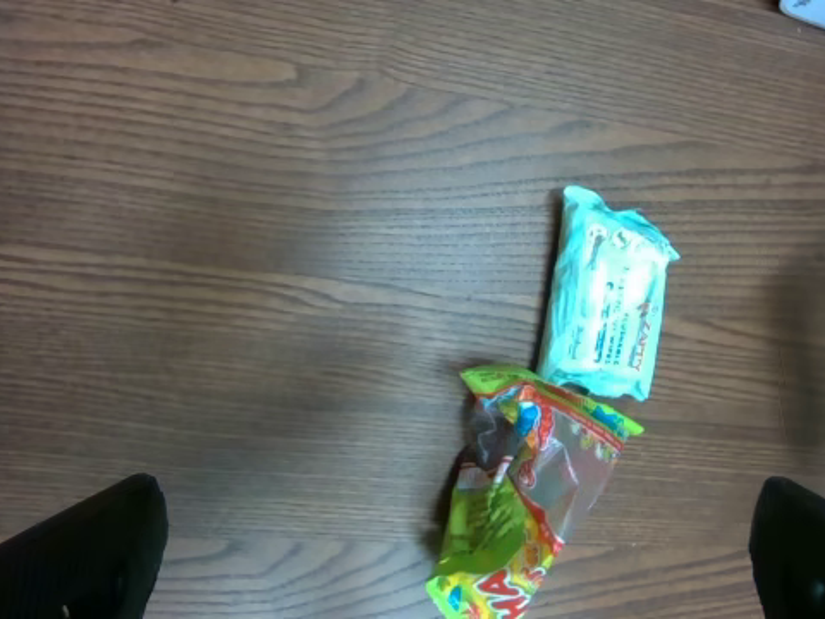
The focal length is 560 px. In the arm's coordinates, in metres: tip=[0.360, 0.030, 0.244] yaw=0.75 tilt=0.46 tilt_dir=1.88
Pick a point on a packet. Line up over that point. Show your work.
Packet: at (598, 346)
Going straight down, the gripper lands at: (364, 350)
Gap right in the image ≈ 0.139 m
Gap up in the image ≈ 0.003 m
Image right, in the arm's axes = (cos(yaw), sin(yaw)) = (cos(0.75), sin(0.75)) = (0.732, 0.682)
Image up, in the arm's axes = (-sin(yaw), cos(yaw)) = (-0.682, 0.732)
Move = gap right * image right + gap up * image up = 0.139 * (0.732, 0.682) + 0.003 * (-0.682, 0.732) = (0.100, 0.097) m
New position = tip + move = (0.360, 0.030) + (0.100, 0.097) = (0.460, 0.127) m
Distance to move = sqrt(0.100^2 + 0.097^2) = 0.139 m
Lined up already (within 0.02 m)? 0.139 >= 0.02, so no
